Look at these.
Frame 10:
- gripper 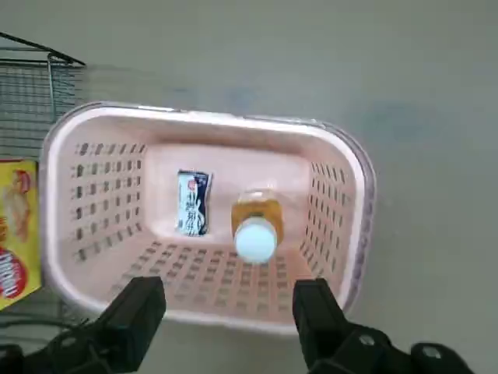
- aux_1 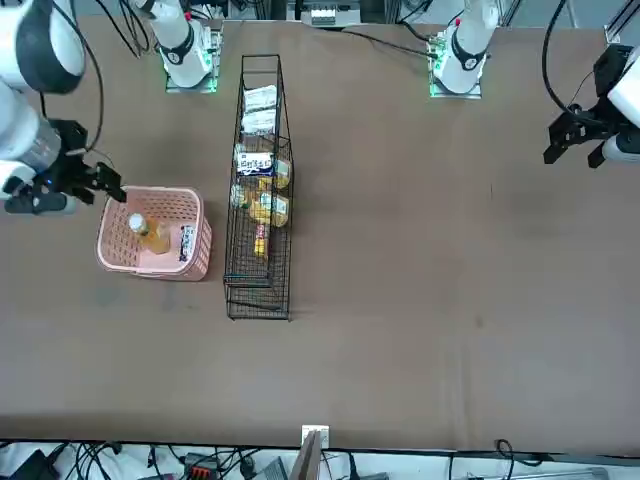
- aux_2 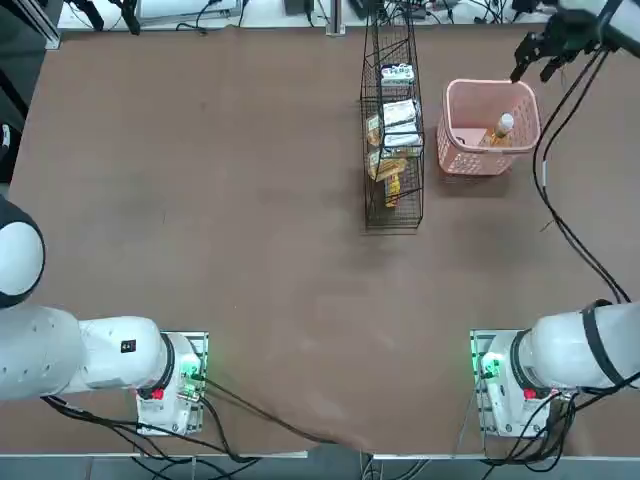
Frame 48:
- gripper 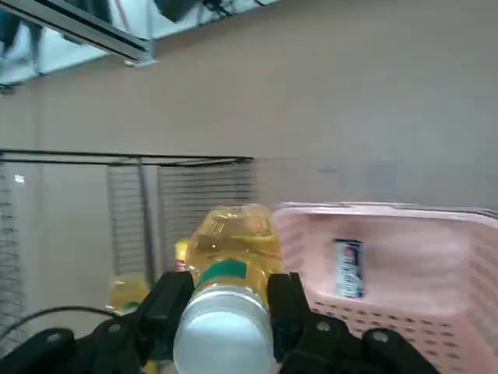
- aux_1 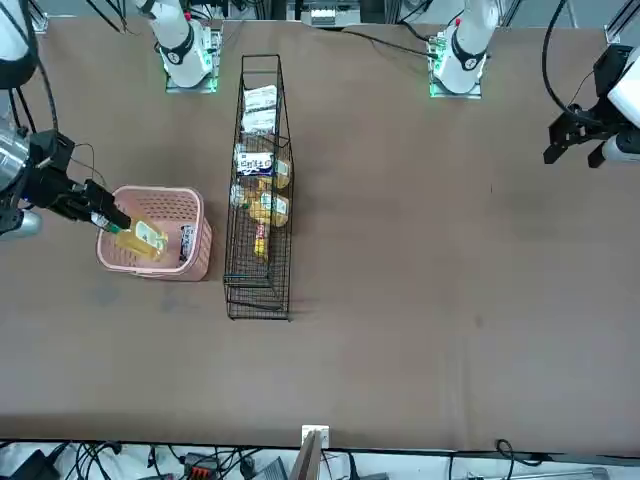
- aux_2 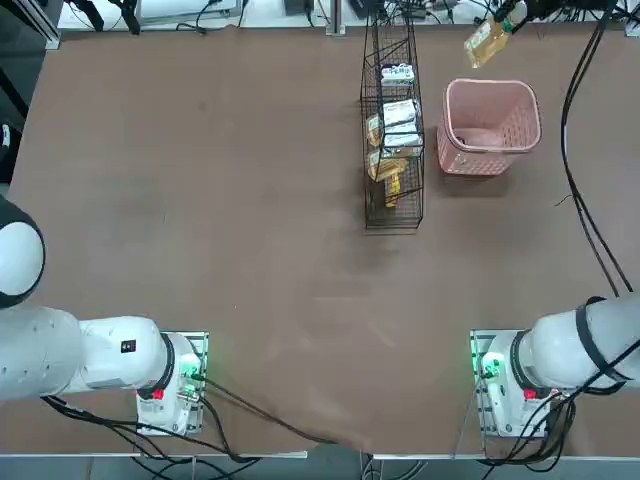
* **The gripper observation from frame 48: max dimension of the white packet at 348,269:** 8.9cm
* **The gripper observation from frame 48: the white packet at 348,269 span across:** 3.9cm
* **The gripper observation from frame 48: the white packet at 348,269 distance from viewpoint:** 46.9cm
